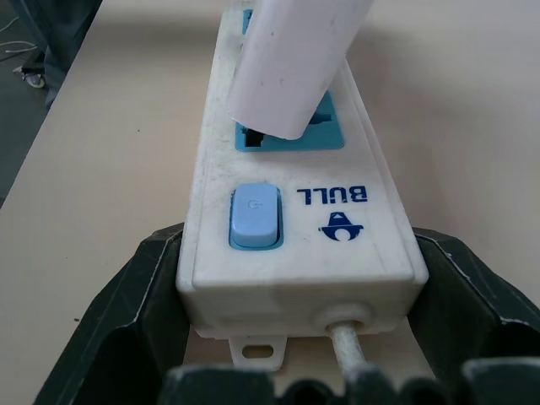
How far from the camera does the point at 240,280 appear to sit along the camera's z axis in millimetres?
70

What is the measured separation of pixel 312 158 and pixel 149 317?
0.189ft

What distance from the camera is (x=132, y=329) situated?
0.192ft

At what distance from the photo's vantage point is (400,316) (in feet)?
0.26

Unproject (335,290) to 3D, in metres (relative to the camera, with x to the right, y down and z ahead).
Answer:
(0.015, 0.019, 0.072)

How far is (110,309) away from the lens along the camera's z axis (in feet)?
0.20

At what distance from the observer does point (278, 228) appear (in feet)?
0.26

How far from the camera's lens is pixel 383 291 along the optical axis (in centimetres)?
7.2

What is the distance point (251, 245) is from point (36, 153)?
132 mm

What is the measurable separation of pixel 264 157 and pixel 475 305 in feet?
0.20

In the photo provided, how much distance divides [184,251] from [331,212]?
3.6cm

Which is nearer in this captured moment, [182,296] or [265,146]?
[182,296]

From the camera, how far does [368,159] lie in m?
0.09

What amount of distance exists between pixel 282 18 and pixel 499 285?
0.07m

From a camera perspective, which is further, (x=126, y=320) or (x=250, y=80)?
(x=250, y=80)

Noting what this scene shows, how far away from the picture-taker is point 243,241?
0.07 metres

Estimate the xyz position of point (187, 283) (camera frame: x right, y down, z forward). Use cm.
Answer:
(-1.7, 1.7, 7.0)

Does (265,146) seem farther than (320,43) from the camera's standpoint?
Yes

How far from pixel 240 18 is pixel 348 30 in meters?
0.10

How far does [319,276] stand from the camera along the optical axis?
0.07 meters

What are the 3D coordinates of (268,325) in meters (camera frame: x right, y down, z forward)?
(0.001, 0.030, 0.080)
